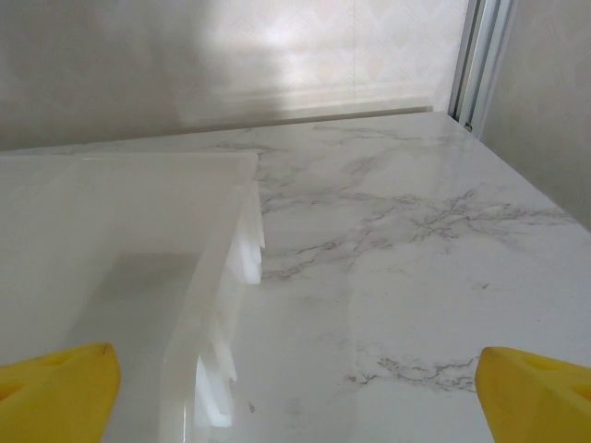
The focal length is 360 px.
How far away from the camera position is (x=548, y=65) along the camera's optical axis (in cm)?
36.2

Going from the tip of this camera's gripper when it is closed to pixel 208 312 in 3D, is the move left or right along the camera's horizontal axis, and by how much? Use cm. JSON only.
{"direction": "left", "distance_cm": 3.2}

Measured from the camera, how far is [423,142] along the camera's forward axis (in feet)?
1.314

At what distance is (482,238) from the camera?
0.269 meters

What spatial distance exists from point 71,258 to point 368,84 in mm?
399

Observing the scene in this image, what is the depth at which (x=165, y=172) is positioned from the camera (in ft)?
0.729

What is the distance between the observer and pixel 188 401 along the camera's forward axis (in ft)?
0.367

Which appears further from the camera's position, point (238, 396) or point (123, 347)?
point (123, 347)

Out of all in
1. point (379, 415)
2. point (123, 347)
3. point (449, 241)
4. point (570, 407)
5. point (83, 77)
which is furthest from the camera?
point (83, 77)

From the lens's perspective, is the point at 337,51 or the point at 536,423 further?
the point at 337,51

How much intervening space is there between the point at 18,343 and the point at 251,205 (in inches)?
5.78

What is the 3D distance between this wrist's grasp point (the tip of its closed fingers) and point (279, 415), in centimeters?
10.0

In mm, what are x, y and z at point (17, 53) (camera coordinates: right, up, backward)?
(-309, 189, -400)

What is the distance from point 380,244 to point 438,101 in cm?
32.1

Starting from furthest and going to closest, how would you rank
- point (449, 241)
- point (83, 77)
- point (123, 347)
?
point (83, 77) → point (449, 241) → point (123, 347)

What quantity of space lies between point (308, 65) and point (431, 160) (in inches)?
7.74

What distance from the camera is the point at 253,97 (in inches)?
18.23

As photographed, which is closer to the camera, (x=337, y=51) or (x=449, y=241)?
(x=449, y=241)

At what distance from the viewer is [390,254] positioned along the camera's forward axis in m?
0.261

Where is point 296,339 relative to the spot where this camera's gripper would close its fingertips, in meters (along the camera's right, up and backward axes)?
(0.000, -0.030, -0.116)

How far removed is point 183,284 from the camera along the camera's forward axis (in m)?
0.242

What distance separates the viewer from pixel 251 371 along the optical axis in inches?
7.63

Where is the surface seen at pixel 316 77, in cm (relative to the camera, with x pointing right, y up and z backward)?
(2.6, 18.5, -45.8)

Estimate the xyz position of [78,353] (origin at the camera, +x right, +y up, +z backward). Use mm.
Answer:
(-50, -29, -82)

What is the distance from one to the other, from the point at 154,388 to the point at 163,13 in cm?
38.5

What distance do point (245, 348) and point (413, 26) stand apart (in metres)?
0.423

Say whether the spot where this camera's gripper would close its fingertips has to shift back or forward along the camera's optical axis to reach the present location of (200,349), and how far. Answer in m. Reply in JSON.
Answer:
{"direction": "forward", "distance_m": 0.028}
